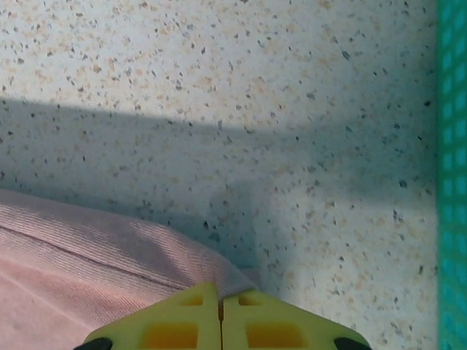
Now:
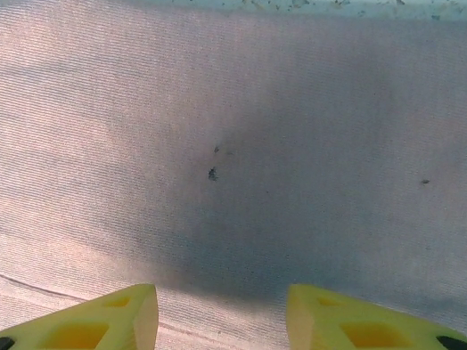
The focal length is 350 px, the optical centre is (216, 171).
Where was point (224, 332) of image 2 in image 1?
out of view
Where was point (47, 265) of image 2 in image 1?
out of view
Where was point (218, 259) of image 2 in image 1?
out of view
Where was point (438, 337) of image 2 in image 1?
on the gripper
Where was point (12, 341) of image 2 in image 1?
on the gripper
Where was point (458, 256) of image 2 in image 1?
out of view
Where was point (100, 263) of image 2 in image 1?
out of view
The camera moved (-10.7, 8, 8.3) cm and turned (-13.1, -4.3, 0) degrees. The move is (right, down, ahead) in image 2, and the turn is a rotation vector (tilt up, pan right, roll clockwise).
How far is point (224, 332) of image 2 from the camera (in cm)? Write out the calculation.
In image 1: out of view, so can't triangulate
Depth by eye ≈ 11.8 cm
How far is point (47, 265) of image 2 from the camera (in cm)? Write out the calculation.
In image 1: out of view, so can't triangulate
Depth by eye ≈ 12.3 cm
